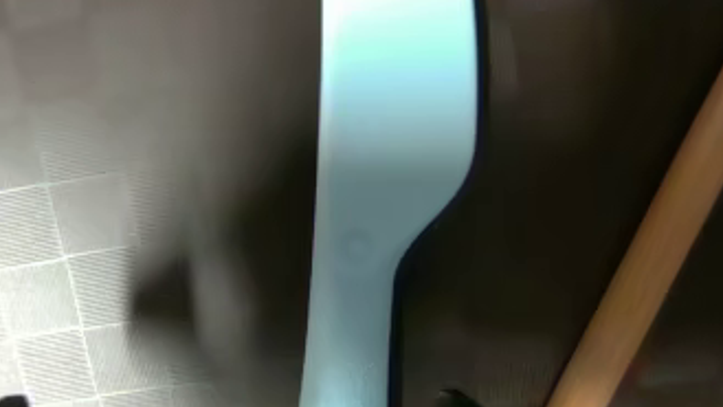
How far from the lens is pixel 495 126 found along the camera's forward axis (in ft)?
0.367

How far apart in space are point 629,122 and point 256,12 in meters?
0.058

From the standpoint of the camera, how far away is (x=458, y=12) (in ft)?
0.346

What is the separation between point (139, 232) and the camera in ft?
0.360

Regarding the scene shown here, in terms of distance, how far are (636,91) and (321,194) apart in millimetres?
49

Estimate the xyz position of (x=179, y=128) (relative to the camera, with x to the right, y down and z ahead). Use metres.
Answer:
(-0.028, -0.012, 0.107)

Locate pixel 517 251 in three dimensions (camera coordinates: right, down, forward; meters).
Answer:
(0.023, 0.007, 0.116)

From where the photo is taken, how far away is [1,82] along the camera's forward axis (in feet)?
0.339

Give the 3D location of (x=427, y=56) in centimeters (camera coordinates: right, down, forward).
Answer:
(0.9, -2.1, 10.6)

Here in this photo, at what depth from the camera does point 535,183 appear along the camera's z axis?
11.4 cm

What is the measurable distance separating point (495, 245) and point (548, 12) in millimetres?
35

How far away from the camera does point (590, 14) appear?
0.110m

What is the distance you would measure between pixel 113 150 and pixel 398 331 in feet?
0.175

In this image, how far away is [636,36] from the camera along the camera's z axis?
4.38 inches

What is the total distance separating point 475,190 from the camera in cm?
11.3

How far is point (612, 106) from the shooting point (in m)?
0.113

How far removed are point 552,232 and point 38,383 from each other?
87mm

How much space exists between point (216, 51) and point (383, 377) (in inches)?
2.28
